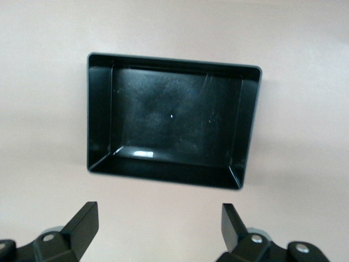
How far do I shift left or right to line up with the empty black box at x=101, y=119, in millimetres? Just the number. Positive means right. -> -155
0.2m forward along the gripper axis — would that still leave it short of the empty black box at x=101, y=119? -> Yes.
